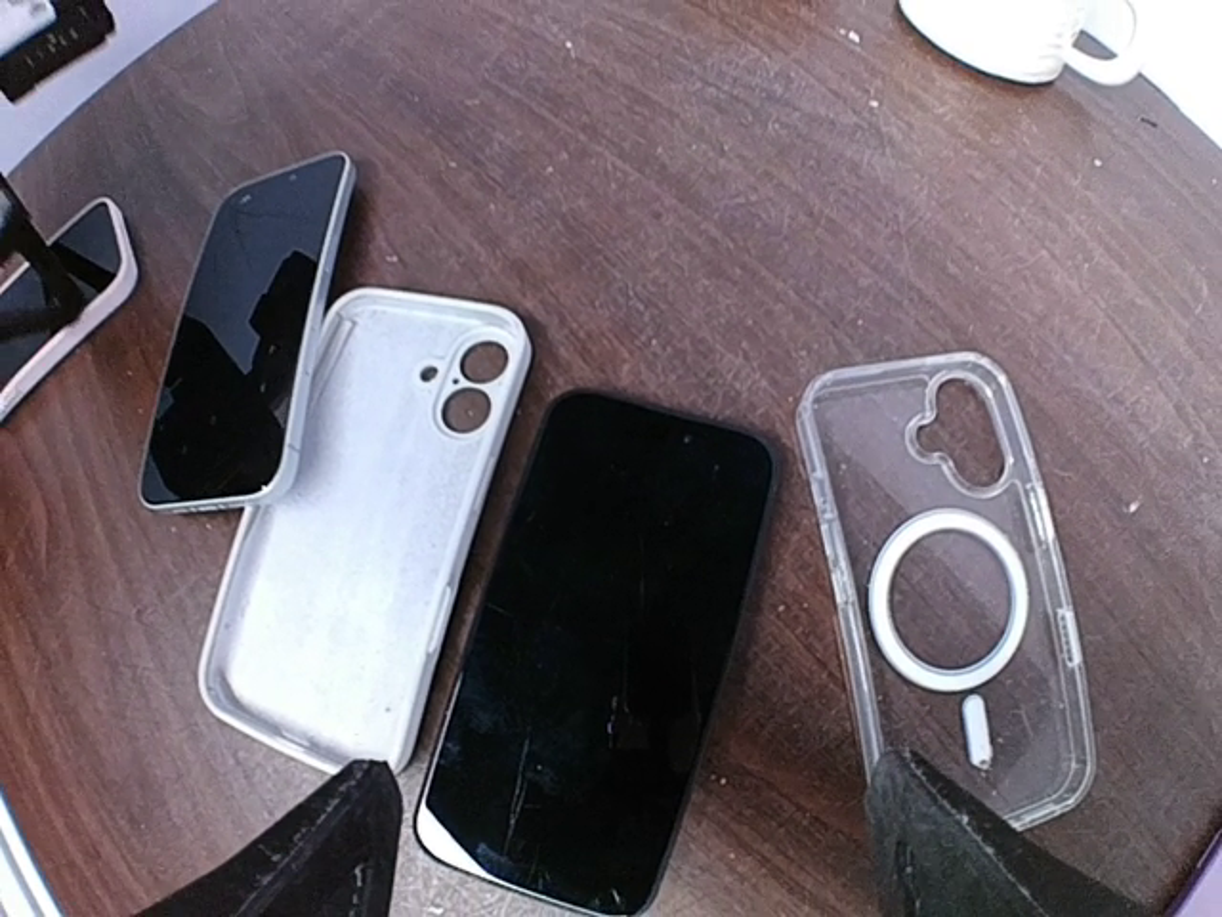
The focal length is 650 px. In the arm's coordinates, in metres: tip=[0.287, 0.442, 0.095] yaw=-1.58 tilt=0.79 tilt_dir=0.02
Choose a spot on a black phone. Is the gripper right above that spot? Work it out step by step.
Black phone: pixel (558, 788)
Where the gripper would land: (639, 758)
Error right in the picture ≈ -0.022 m
Error up in the picture ≈ -0.009 m
Picture right, in the arm's axes = (cos(yaw), sin(yaw)) = (cos(-1.58), sin(-1.58)) = (-0.009, -1.000)
Picture up, in the arm's axes = (-sin(yaw), cos(yaw)) = (1.000, -0.009)
Move = error right * picture right + error up * picture up = -0.022 * (-0.009, -1.000) + (-0.009) * (1.000, -0.009) = (-0.009, 0.022) m
New position = tip + move = (0.287, 0.442) + (-0.009, 0.022) = (0.278, 0.464) m
Length of the move = sqrt((-0.009)^2 + 0.022^2) = 0.024 m
Lined up (within 0.02 m)? 0.024 >= 0.02, so no
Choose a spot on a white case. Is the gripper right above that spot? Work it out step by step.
White case: pixel (340, 574)
Where the gripper would land: (639, 758)
Error right in the picture ≈ -0.089 m
Error up in the picture ≈ 0.051 m
Picture right, in the arm's axes = (cos(yaw), sin(yaw)) = (cos(-1.58), sin(-1.58)) = (-0.009, -1.000)
Picture up, in the arm's axes = (-sin(yaw), cos(yaw)) = (1.000, -0.009)
Move = error right * picture right + error up * picture up = -0.089 * (-0.009, -1.000) + 0.051 * (1.000, -0.009) = (0.052, 0.089) m
New position = tip + move = (0.287, 0.442) + (0.052, 0.089) = (0.339, 0.531) m
Length of the move = sqrt(0.052^2 + 0.089^2) = 0.103 m
Lined up (within 0.02 m)? 0.103 >= 0.02, so no
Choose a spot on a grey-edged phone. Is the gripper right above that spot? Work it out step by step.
Grey-edged phone: pixel (235, 386)
Where the gripper would land: (639, 758)
Error right in the picture ≈ -0.133 m
Error up in the picture ≈ 0.110 m
Picture right, in the arm's axes = (cos(yaw), sin(yaw)) = (cos(-1.58), sin(-1.58)) = (-0.009, -1.000)
Picture up, in the arm's axes = (-sin(yaw), cos(yaw)) = (1.000, -0.009)
Move = error right * picture right + error up * picture up = -0.133 * (-0.009, -1.000) + 0.110 * (1.000, -0.009) = (0.111, 0.132) m
New position = tip + move = (0.287, 0.442) + (0.111, 0.132) = (0.398, 0.574) m
Length of the move = sqrt(0.111^2 + 0.132^2) = 0.172 m
Lined up (within 0.02 m)? 0.172 >= 0.02, so no
